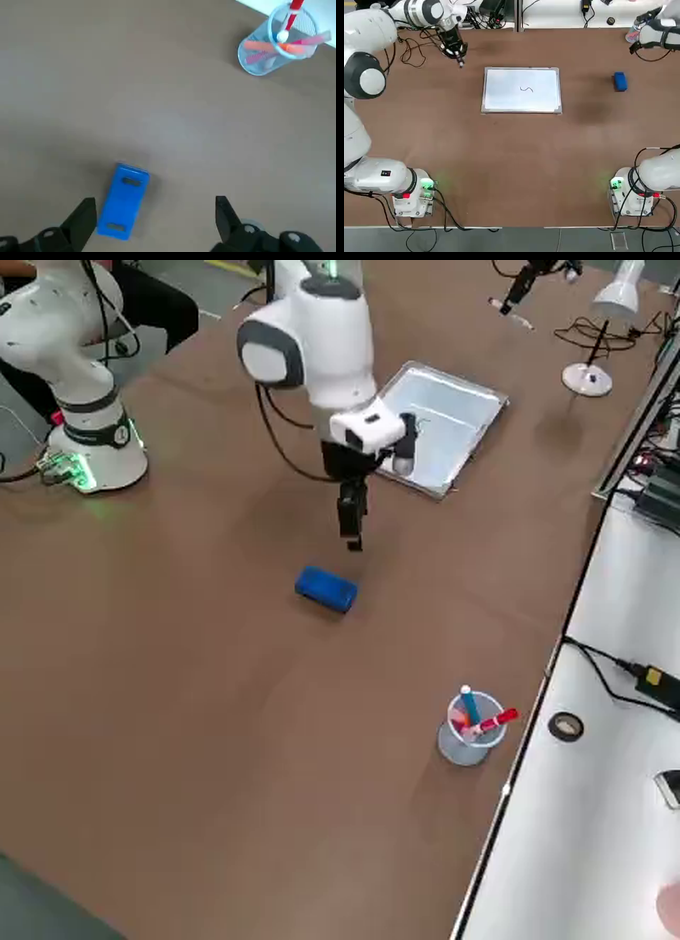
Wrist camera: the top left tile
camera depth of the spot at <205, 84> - 37.7 cm
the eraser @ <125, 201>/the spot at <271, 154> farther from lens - the spot at <271, 154>
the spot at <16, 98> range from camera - 32.8 cm
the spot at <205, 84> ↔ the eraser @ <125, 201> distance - 24.4 cm
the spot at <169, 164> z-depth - 35.8 cm
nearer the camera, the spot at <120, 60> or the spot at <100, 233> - the spot at <100, 233>
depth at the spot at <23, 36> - 33.6 cm
